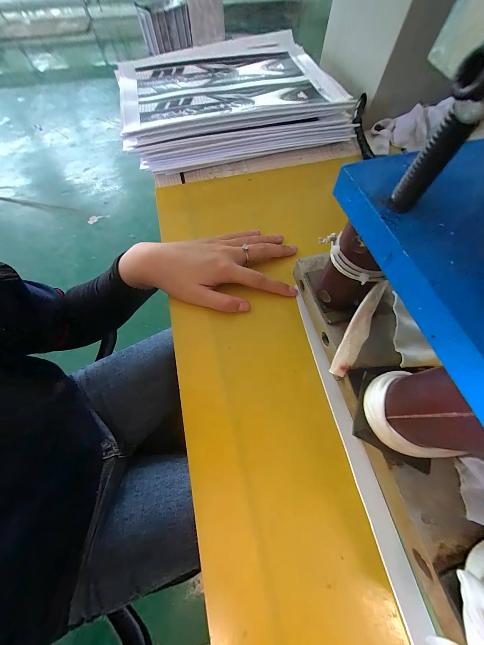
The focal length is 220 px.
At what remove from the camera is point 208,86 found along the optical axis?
34.9 cm

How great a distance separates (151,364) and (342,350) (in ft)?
1.262

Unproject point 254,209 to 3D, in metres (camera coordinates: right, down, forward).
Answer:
(0.022, -0.191, 0.373)

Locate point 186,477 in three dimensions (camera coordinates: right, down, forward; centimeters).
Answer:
(-9.1, 25.6, 36.4)

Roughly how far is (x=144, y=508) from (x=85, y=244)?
65.56 inches

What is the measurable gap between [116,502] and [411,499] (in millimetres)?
409

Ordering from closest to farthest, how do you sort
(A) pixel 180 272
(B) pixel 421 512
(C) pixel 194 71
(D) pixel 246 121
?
(B) pixel 421 512
(A) pixel 180 272
(D) pixel 246 121
(C) pixel 194 71

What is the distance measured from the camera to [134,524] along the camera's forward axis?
0.325 metres

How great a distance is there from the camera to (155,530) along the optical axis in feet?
1.045

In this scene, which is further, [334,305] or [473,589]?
[334,305]

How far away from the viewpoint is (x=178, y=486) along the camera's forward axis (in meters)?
0.352

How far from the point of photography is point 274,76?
0.368 meters

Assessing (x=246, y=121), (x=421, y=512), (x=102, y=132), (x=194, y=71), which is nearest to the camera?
(x=421, y=512)

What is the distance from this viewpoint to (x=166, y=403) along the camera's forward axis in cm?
44.3

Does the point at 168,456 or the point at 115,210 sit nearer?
the point at 168,456

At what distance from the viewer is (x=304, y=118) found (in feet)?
1.070

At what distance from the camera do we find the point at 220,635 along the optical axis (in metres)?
0.145

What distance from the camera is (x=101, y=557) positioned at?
1.029ft

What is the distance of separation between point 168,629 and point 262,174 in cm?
126.9

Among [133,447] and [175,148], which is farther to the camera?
[133,447]

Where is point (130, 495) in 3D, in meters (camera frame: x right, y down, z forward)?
(-0.179, 0.277, 0.353)

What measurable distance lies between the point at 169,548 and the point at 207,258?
39.8 cm

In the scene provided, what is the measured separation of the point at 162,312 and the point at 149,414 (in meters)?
0.206
